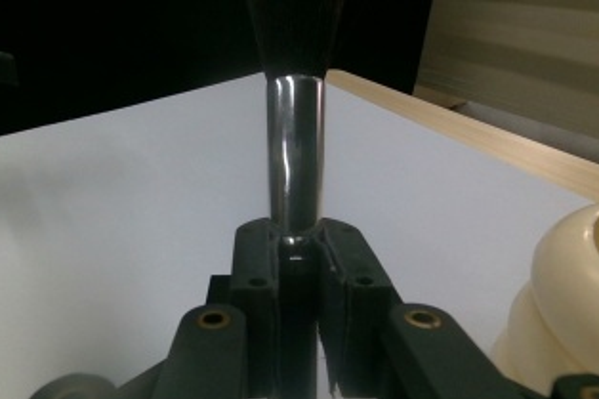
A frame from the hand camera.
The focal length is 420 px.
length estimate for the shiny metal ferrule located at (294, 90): 3.2 cm
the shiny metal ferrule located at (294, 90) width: 1.1 cm
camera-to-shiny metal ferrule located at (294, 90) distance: 8.0 cm
